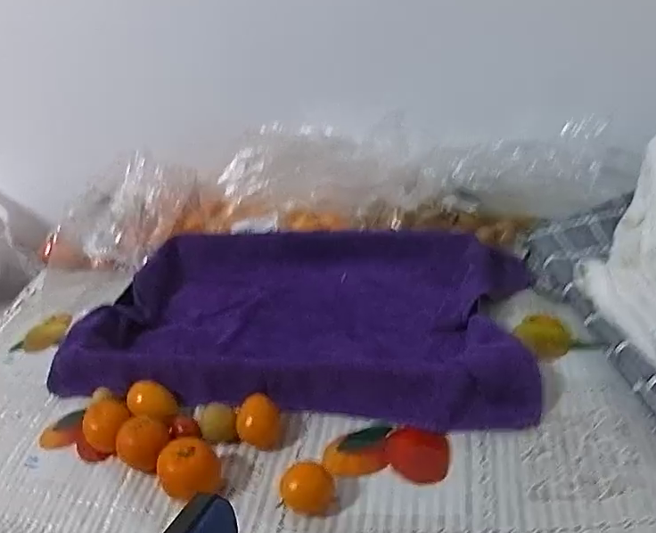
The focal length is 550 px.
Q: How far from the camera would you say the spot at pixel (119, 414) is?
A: 374 mm or so.
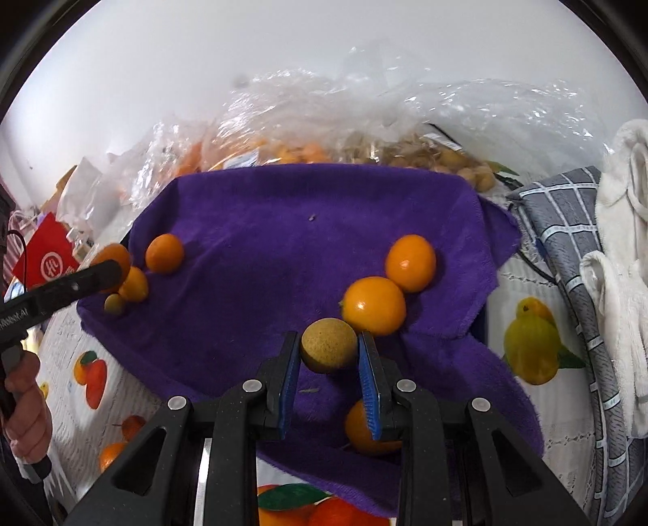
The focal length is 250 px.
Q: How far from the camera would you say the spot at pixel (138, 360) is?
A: 114 mm or so.
